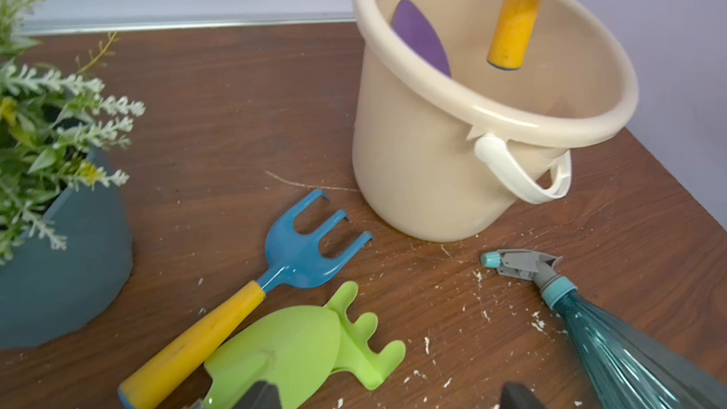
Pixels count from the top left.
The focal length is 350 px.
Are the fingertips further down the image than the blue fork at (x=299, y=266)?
yes

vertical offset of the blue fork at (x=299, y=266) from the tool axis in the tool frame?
10.0 cm down

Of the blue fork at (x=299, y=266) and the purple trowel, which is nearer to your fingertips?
blue fork

